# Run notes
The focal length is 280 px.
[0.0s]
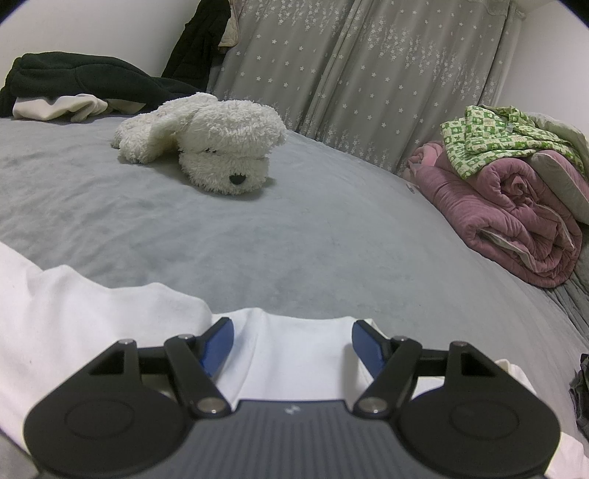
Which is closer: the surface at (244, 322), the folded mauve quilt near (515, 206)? the surface at (244, 322)
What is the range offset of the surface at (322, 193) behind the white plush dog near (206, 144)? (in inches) 6.7 inches
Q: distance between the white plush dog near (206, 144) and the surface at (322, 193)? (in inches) 9.0 inches
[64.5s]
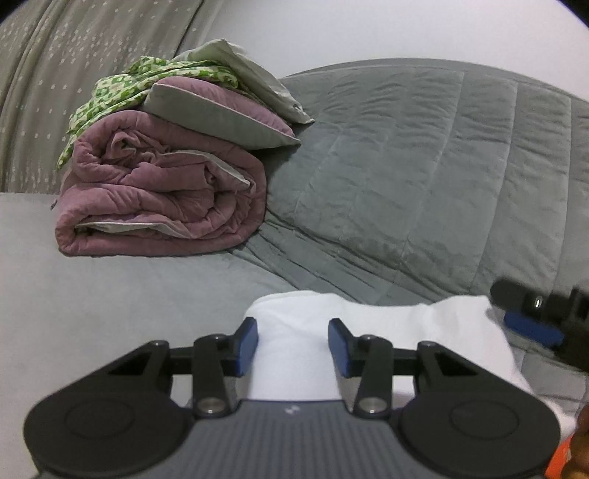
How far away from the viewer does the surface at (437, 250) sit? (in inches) 16.6 inches
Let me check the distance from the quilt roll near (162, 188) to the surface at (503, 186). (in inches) 25.9 inches
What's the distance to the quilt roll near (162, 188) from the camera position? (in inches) 20.2 inches
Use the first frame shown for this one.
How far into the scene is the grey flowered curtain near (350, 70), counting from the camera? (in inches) 66.9 inches
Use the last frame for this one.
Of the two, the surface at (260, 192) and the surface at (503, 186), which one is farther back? the surface at (260, 192)
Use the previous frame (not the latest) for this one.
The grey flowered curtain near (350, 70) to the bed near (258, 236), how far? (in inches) 81.6 inches
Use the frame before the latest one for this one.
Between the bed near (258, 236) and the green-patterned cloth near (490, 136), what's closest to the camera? the bed
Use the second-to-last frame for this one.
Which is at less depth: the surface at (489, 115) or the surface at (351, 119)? the surface at (489, 115)
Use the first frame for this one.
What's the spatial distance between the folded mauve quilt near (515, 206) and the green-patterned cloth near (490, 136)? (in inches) 10.0 inches
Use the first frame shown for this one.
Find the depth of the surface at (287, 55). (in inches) 68.1 inches
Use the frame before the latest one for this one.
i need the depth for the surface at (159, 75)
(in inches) 65.8 inches
